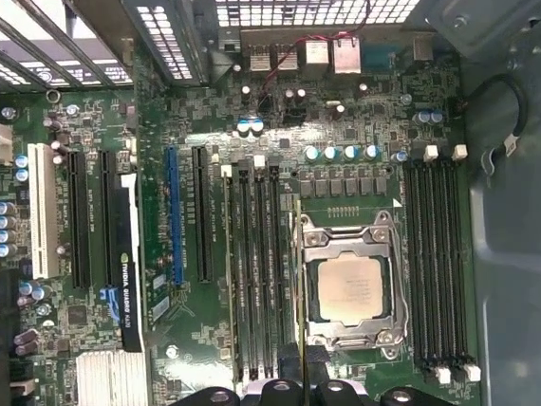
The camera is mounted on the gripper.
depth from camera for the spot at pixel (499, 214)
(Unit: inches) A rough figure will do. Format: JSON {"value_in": 9}
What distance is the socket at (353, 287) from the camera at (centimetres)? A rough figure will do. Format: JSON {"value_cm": 25}
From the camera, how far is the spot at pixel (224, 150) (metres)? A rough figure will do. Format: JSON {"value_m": 0.26}
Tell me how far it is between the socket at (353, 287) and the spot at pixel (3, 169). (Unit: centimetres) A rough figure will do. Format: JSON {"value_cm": 25}
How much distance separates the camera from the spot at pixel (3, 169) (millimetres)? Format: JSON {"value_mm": 251}
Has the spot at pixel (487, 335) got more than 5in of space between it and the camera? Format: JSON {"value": true}
